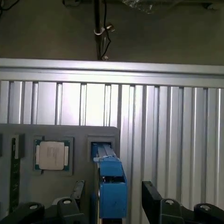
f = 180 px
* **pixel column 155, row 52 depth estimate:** 115.3 centimeters
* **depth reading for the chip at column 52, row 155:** 26.4 centimeters
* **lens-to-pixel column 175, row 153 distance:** 30.0 centimeters
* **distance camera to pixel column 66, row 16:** 114.0 centimeters
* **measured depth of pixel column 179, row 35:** 117.8 centimeters
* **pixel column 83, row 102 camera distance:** 29.5 centimeters
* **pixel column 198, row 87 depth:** 31.0 centimeters
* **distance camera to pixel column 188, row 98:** 30.8 centimeters
